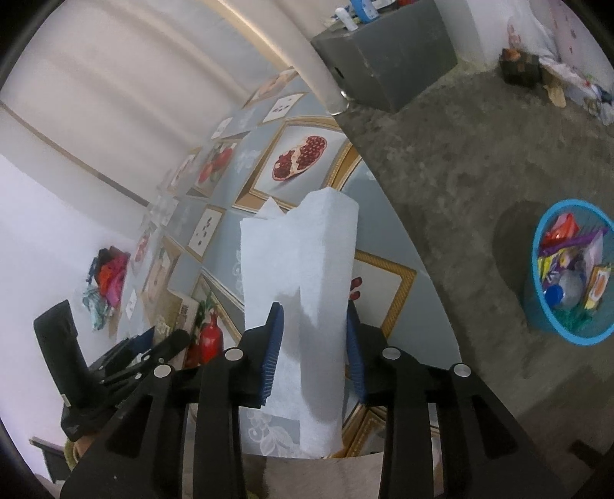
Question: Estimate the true distance between the surface at (271, 444) and the surface at (168, 131).
Answer: Straight line: 134cm.

Question: Could you estimate how far the surface at (377, 92) is from the camera?
Answer: It's roughly 76cm from the lens.

Question: quick q: the surface at (336, 114) farther from cam than the surface at (271, 444)? Write 1 for yes and 0 for no.
Answer: 1

Question: What distance is the surface at (135, 200) from the camera at?
Answer: About 121cm.

Question: Distance of the surface at (273, 154) relative to the surface at (336, 114)?
Answer: Somewhere around 103cm.

